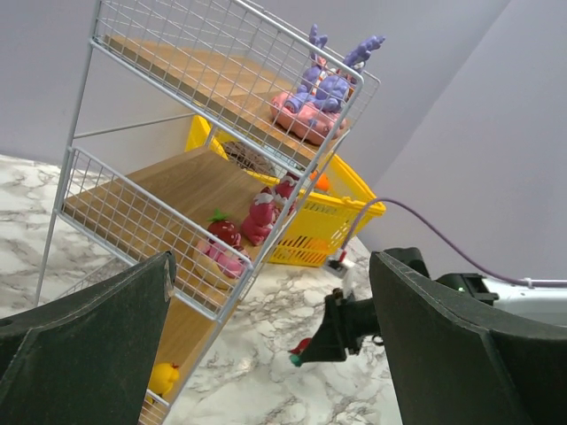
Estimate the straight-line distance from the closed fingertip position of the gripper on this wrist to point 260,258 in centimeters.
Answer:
14.5

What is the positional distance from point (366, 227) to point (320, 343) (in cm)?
79.5

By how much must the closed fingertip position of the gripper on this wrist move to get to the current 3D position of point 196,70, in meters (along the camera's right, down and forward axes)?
(-0.071, -0.145, 0.149)

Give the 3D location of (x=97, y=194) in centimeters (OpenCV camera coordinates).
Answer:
(-20.1, -2.4, 36.6)

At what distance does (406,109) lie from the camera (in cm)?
110.9

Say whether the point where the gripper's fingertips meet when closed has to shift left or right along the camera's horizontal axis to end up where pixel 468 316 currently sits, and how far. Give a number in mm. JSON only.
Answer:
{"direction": "right", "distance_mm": 48}

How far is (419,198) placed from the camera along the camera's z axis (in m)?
1.139

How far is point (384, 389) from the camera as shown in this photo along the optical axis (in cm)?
71.3

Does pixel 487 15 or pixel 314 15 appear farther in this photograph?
pixel 487 15

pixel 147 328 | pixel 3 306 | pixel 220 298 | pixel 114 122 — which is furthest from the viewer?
pixel 114 122

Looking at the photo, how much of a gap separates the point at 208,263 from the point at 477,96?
103.4 centimetres

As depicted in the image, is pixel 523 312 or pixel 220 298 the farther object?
pixel 523 312

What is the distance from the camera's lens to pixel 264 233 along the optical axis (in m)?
0.431

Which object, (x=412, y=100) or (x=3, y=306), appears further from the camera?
(x=412, y=100)

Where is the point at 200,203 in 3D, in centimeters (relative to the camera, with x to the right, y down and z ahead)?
(-11.1, -1.8, 45.0)

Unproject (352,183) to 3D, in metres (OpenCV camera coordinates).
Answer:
(0.180, -0.090, 0.941)

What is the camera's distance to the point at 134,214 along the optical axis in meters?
0.370

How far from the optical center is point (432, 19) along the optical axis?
0.943 m

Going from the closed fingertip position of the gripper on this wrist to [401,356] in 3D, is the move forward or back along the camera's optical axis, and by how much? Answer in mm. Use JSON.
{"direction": "back", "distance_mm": 40}

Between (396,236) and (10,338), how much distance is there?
1204mm

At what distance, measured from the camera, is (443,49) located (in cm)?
102.0

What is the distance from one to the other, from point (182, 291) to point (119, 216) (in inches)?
4.15

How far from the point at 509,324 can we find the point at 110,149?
85.8cm

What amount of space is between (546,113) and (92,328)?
1119 millimetres

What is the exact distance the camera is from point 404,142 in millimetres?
1201

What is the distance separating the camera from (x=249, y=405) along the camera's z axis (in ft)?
1.764

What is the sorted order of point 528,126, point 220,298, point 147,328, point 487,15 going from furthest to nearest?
1. point 487,15
2. point 528,126
3. point 220,298
4. point 147,328
